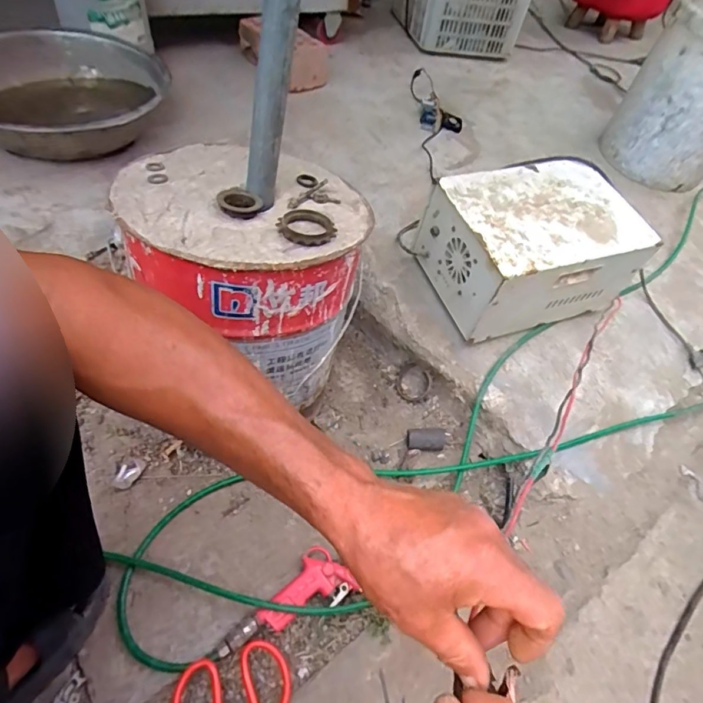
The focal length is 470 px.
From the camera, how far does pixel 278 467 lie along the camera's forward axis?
0.28m

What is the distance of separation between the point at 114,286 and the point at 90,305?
0.02m

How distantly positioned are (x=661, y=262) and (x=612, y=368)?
0.33 metres

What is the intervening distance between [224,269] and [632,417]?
0.68 m

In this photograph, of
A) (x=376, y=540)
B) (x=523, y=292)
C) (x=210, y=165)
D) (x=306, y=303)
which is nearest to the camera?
(x=376, y=540)

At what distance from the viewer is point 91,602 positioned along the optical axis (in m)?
0.54

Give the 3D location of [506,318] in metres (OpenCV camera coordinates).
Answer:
(0.240, -0.051, 0.732)

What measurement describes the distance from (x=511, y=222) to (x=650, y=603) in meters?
0.53

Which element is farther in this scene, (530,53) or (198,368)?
(530,53)

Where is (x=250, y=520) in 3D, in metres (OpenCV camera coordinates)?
(-0.136, 0.228, 0.634)

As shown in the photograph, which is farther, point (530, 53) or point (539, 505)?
point (530, 53)

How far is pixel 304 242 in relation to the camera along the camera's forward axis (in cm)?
48.3

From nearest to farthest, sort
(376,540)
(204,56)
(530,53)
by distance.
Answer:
(376,540) → (204,56) → (530,53)

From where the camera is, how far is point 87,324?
27.1 cm

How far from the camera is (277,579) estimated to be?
1.924 feet

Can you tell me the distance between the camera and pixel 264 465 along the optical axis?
279mm

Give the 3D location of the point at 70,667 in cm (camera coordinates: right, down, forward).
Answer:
(-30.9, 34.7, 51.8)

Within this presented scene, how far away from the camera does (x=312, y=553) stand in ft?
1.98

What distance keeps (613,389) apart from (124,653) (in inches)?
30.64

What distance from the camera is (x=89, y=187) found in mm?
822

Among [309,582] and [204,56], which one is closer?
[309,582]

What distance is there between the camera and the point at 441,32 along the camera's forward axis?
1.27m

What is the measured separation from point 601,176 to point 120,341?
0.79 meters
